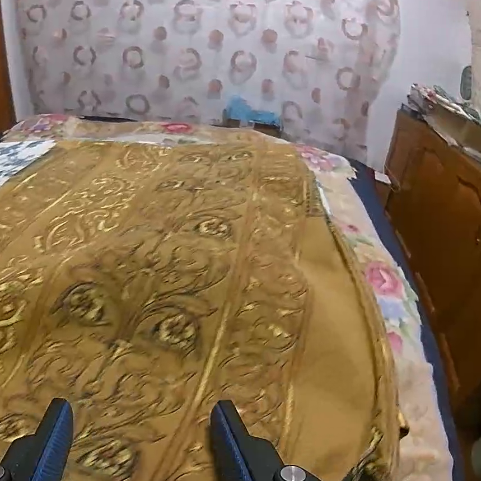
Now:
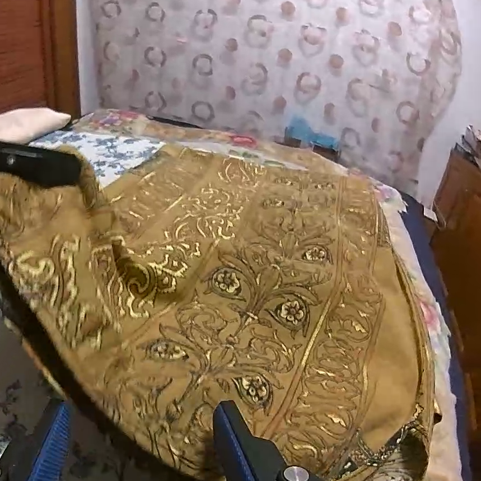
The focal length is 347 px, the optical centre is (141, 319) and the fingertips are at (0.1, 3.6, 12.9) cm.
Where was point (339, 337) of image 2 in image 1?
[249, 351]
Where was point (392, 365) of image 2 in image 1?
[332, 377]
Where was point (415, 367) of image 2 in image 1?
[367, 373]
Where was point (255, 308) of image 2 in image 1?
[125, 333]
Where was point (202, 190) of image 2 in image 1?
[93, 181]
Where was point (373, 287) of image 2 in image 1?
[294, 273]
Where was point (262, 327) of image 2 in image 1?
[137, 357]
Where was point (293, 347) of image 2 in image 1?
[182, 377]
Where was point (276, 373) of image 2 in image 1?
[153, 420]
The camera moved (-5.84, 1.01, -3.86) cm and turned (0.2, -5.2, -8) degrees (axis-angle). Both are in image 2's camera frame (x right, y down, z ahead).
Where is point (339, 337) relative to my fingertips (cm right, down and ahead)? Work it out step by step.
In image 1: (249, 351)
Lens distortion: too large to triangulate
Depth ≈ 17.0 cm
Right of the camera ≈ 11.0 cm
Down from the camera ≈ 1.0 cm
From the fingertips = (right, down, depth) - fingertips = (11.0, 1.0, 17.0) - (0.1, 3.6, 12.9) = (10.9, -2.6, 4.1) cm
Would closing now pinch that exact spot? no
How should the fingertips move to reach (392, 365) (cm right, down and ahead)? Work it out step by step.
In image 1: (332, 377)
Lens distortion: significant, but it mostly cancels in the depth
With the camera's turn undone = (332, 377) rotated by (-0.2, 5.2, 8) degrees = (365, 411)
Disparity in y = 411 - 365 = 46 px
Pixels from centre = 411 - 319 = 92 px
Depth = (focal length * move down - pixels from centre * move ahead) / disparity = (347 * 1.01 - 92 * (-3.86)) / 46 = (350.47 - (-355.12)) / 46 = 705.59 / 46 = 15.3 cm
Right of the camera ≈ 13.9 cm
Down from the camera ≈ 2.6 cm
From the fingertips = (right, down, depth) - fingertips = (13.9, 2.6, 15.3) - (0.1, 3.6, 12.9) = (13.8, -1.0, 2.4) cm
Would closing now pinch that exact spot? no
